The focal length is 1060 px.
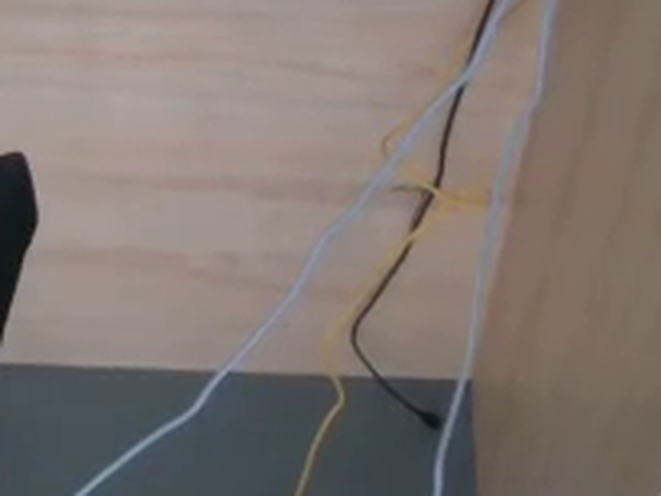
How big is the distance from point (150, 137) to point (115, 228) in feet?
0.447

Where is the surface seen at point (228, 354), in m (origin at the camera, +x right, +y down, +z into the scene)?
(-0.118, 0.128, 1.289)

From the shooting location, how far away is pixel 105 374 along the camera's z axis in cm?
130.5

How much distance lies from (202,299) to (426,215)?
0.285 meters

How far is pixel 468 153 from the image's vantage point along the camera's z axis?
1034 mm

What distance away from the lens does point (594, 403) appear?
738 mm

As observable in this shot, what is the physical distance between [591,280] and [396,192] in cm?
34.7

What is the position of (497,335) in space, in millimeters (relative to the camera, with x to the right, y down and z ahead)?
(177, 93, 1130)

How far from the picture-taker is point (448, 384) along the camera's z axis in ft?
4.243

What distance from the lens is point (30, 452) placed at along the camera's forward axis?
124.1 centimetres

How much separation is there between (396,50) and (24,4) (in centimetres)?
32.7

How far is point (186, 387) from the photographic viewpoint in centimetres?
129.2

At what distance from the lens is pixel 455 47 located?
0.949m

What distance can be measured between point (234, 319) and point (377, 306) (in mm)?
165

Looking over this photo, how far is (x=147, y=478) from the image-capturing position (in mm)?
1223

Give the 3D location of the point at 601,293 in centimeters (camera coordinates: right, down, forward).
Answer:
(18.8, 3.2, 74.2)

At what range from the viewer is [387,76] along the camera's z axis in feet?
3.200

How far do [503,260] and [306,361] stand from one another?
30.2 cm
